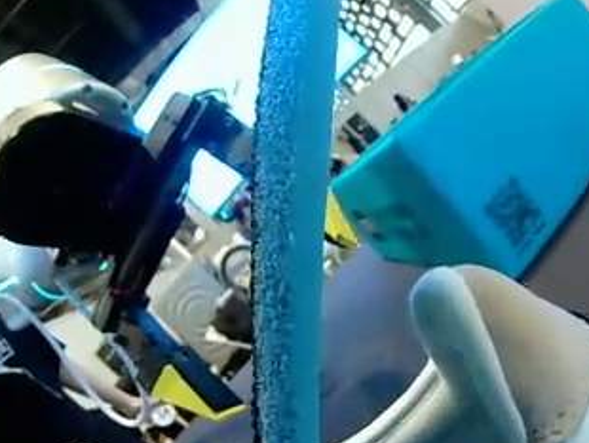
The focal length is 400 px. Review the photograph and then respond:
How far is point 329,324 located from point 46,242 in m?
0.469

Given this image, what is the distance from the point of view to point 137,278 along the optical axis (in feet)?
0.648

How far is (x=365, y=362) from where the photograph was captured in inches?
14.68

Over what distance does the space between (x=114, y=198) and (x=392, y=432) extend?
0.547 ft

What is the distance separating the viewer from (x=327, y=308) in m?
0.660

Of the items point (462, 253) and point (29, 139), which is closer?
point (29, 139)

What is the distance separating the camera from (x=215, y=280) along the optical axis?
317.1 centimetres

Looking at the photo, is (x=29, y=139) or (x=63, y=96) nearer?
(x=29, y=139)

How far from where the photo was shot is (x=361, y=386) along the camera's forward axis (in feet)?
1.109

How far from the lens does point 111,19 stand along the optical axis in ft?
16.558

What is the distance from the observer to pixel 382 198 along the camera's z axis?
1.272 feet

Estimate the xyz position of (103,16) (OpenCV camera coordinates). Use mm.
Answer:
(-2735, -3230, 4908)

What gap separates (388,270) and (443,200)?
0.290 meters

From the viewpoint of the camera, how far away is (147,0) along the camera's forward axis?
515.4cm

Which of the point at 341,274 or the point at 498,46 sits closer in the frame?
the point at 498,46

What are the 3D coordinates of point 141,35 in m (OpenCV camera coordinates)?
(-2.371, -3.117, 5.608)

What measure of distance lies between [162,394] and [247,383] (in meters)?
0.552

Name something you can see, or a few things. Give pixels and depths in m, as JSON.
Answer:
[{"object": "shoe", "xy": [529, 432], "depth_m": 0.055}]
